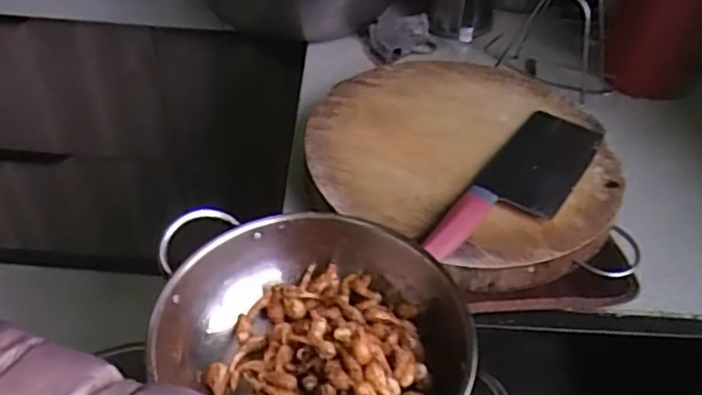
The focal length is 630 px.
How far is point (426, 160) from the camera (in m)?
0.708
